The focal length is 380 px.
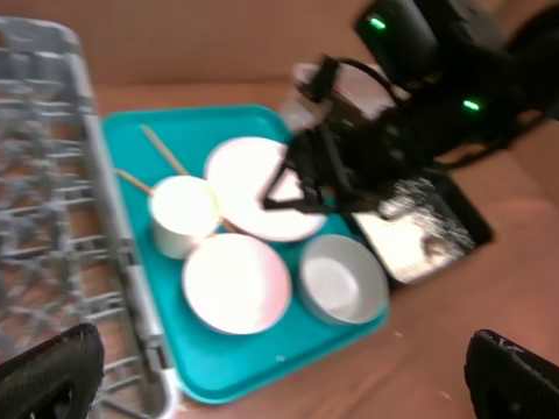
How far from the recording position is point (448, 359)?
529 mm

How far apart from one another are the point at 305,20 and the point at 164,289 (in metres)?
0.50

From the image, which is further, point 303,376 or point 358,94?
point 358,94

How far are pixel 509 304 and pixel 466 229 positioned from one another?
14.5 cm

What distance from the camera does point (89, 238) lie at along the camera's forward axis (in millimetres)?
425

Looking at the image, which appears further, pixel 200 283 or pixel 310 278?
pixel 310 278

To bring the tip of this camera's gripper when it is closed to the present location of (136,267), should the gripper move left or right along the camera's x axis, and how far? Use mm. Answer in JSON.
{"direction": "left", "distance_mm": 128}

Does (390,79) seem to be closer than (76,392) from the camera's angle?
No

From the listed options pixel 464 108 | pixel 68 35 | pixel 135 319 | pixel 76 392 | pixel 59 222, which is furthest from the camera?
pixel 68 35

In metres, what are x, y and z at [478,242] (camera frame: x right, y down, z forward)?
(0.359, 0.060, 0.676)

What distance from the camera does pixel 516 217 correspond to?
2.585ft

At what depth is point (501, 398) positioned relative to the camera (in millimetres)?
81

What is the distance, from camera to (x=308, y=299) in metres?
0.47

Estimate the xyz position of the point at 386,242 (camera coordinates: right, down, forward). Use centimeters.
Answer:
(17.0, 5.3, 60.2)

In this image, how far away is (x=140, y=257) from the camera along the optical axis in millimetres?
448

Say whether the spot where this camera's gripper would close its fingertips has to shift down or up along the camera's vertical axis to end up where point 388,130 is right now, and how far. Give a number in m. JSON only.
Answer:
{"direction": "up", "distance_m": 0.094}

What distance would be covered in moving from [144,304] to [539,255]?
2.498ft

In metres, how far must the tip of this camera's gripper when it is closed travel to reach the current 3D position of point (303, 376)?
0.39

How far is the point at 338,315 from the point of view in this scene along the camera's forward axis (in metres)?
0.49

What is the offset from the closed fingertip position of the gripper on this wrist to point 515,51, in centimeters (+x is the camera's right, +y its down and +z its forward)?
(13.7, -12.6, 12.2)

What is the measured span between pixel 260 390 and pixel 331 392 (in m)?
0.09

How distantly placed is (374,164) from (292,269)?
251 millimetres

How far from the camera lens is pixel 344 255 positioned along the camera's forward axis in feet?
1.75

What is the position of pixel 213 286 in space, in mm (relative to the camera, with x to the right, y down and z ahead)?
(-78, 92, 450)

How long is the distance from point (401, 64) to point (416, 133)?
0.05m

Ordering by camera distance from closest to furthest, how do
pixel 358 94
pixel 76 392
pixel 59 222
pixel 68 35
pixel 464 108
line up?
pixel 76 392
pixel 464 108
pixel 59 222
pixel 68 35
pixel 358 94

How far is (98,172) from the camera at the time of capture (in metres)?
0.40
